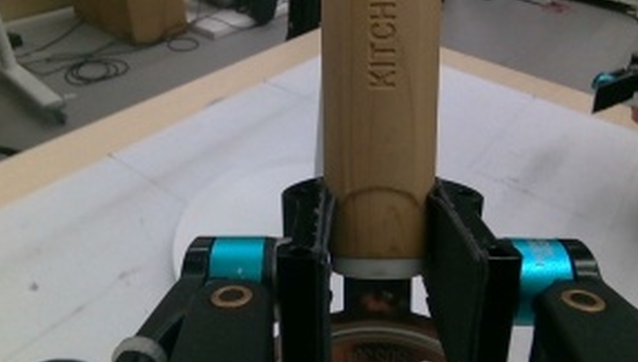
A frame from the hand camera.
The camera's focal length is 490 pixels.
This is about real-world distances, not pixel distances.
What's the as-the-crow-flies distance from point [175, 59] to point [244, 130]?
70.6 inches
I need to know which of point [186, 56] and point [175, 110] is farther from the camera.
Point [186, 56]
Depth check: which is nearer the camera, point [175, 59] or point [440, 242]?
Point [440, 242]
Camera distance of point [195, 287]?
3.1 inches
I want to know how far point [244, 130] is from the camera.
19.3 inches
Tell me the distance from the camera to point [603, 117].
22.0 inches
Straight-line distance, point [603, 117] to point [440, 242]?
22.2 inches
